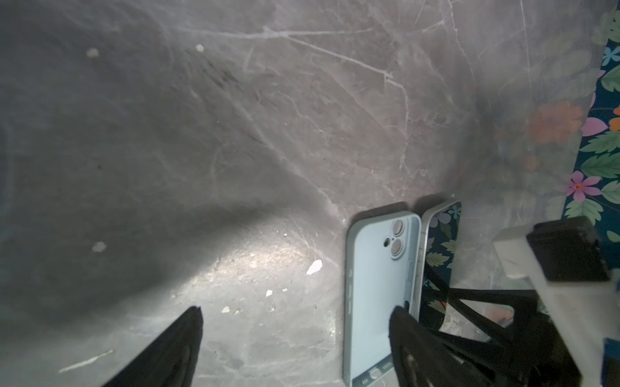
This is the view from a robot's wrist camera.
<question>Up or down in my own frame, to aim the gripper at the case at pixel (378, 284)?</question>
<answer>Down.</answer>
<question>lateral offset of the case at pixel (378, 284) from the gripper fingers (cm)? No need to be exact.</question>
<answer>Right: 8 centimetres.</answer>
